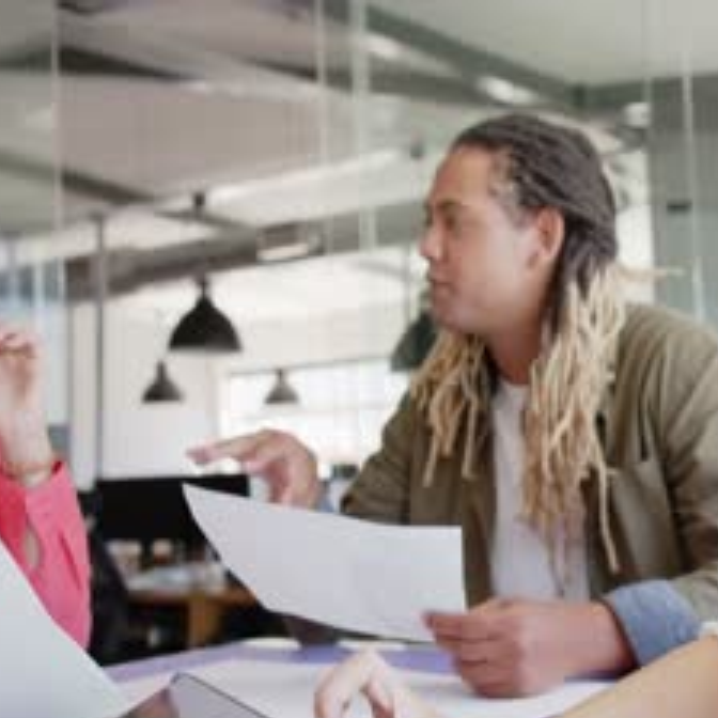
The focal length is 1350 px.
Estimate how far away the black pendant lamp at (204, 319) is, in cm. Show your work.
Endpoints: (204, 275), (204, 354)
Real size ≈ 30.0 cm
Size in pixels = 354 − 275 = 79 px
Distance from the camera = focal length × real size ÷ size in pixels = 1350 × 30.0 ÷ 79 = 512.7 cm
